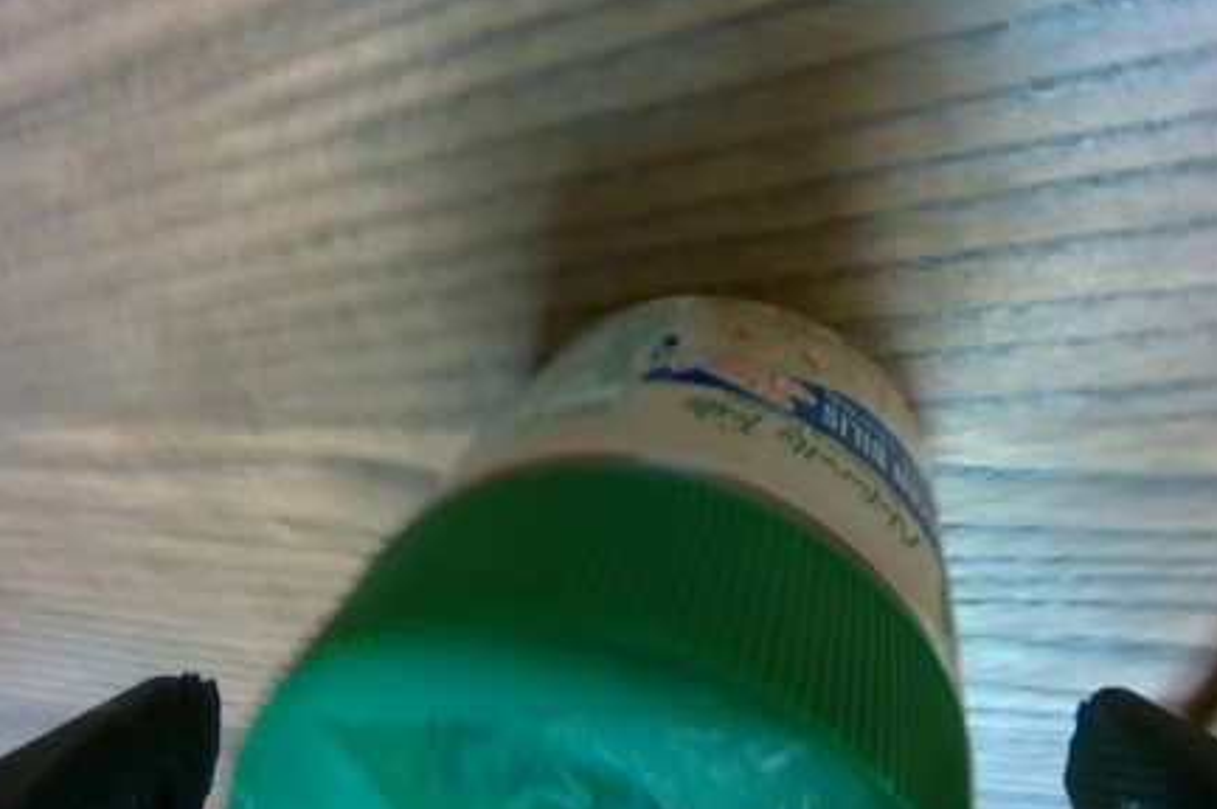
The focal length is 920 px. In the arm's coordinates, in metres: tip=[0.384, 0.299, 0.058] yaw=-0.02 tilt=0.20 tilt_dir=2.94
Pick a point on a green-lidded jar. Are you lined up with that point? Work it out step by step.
Green-lidded jar: at (614, 709)
Where the gripper would land: (716, 465)
Gap right in the image ≈ 0.002 m
Gap up in the image ≈ 0.021 m, after correcting for the viewing angle (in raw pixels, the point is below the landing spot)
Image right, in the arm's axes = (cos(yaw), sin(yaw)) = (cos(-0.02), sin(-0.02)) = (1.000, -0.020)
Image up, in the arm's axes = (-sin(yaw), cos(yaw)) = (0.020, 1.000)
Move = gap right · image right + gap up · image up = 0.002 · (1.000, -0.020) + 0.021 · (0.020, 1.000) = (0.002, 0.021) m
Goal = tip + move = (0.384, 0.299) + (0.002, 0.021) = (0.386, 0.320) m
Length of the move = √(0.002² + 0.021²) = 0.021 m
Lined up (within 0.02 m)? 0.021 ≥ 0.02, so no
